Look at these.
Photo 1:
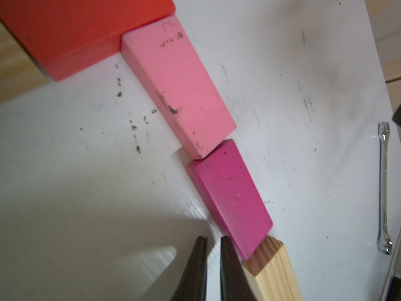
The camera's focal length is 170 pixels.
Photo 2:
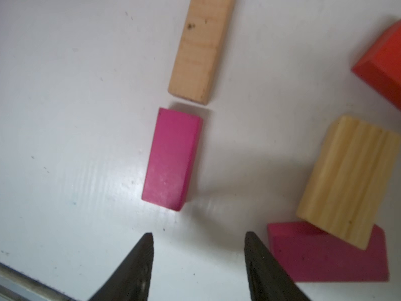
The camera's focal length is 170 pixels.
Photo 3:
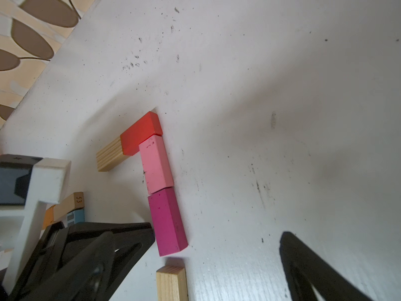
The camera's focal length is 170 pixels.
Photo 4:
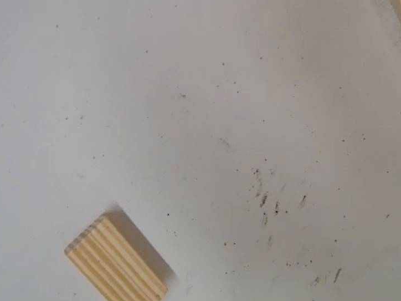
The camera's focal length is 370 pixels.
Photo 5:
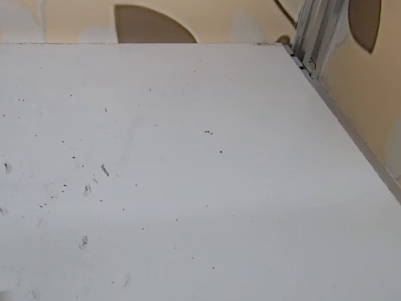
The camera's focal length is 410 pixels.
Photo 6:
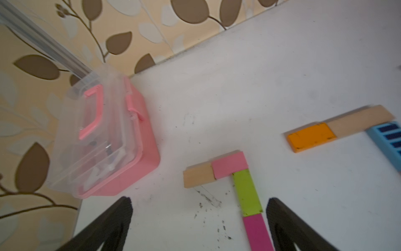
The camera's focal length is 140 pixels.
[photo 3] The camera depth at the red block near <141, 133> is 21 cm.
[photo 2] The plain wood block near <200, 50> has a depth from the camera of 11 cm.
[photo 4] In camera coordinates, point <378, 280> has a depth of 36 cm.
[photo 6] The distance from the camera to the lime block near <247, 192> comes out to 22 cm.
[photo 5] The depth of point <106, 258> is 26 cm.
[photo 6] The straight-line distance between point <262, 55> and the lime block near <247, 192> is 30 cm.
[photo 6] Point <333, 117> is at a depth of 23 cm.
